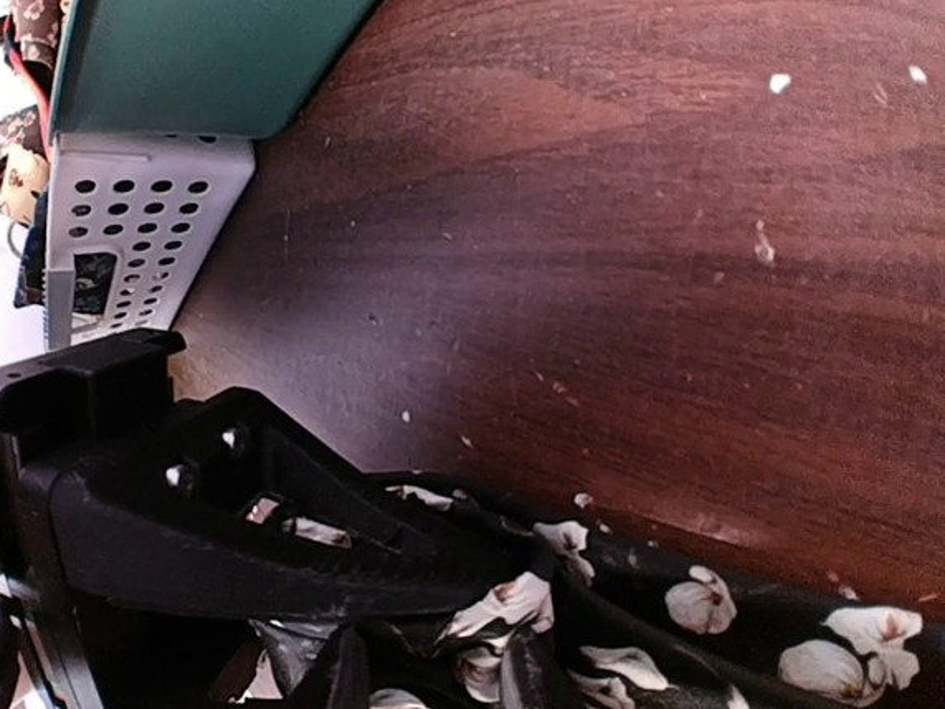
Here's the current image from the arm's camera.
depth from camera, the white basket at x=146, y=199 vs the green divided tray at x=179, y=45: farther
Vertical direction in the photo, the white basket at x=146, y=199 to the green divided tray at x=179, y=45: up.
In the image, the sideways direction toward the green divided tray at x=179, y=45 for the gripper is left.
